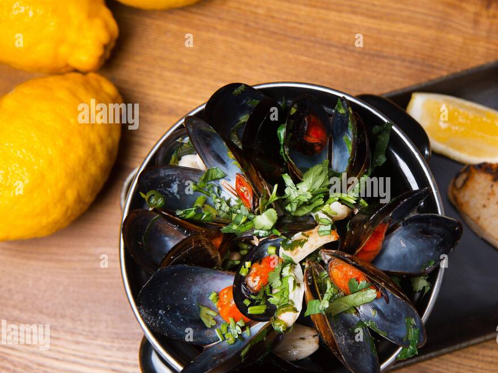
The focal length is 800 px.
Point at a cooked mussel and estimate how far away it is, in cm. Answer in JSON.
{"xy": [202, 320], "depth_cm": 36.8}
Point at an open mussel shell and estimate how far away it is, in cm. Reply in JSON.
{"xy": [343, 332], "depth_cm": 35.5}
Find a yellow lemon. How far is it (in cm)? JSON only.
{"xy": [471, 130], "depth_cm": 46.8}
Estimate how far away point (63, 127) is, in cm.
42.7
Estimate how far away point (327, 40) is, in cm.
49.0
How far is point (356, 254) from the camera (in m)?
0.36
